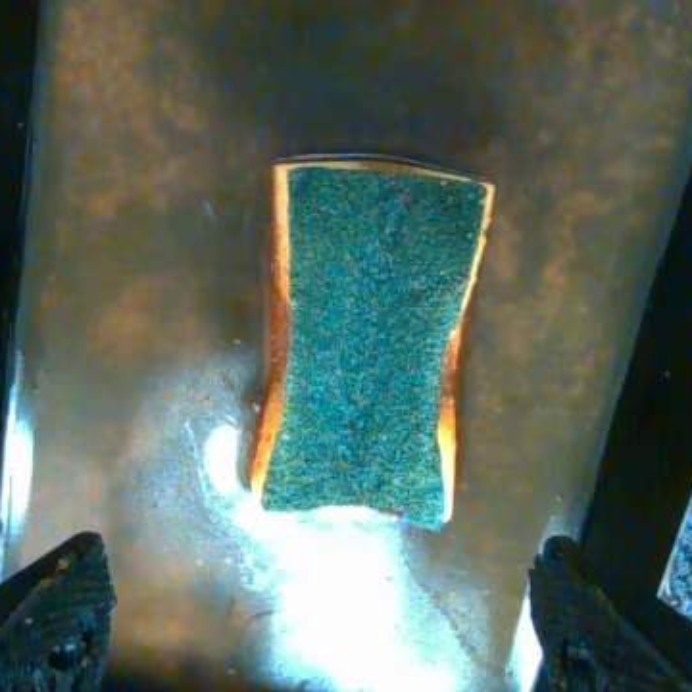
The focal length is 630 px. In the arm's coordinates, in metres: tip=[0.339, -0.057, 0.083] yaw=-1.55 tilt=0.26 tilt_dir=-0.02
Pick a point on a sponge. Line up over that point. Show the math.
Sponge: pixel (379, 218)
Going straight down, the gripper lands at: (315, 435)
Gap right in the picture ≈ 0.014 m
Gap up in the picture ≈ 0.053 m
Picture right, in the arm's axes = (cos(yaw), sin(yaw)) = (cos(-1.55), sin(-1.55)) = (0.021, -1.000)
Picture up, in the arm's axes = (-sin(yaw), cos(yaw)) = (1.000, 0.021)
Move = gap right × picture right + gap up × picture up = 0.014 × (0.021, -1.000) + 0.053 × (1.000, 0.021) = (0.053, -0.013) m
Goal = tip + move = (0.339, -0.057) + (0.053, -0.013) = (0.392, -0.070) m
Length of the move = √(0.053² + (-0.013)²) = 0.055 m
Lined up to begin with (within 0.02 m)? 0.055 ≥ 0.02, so no
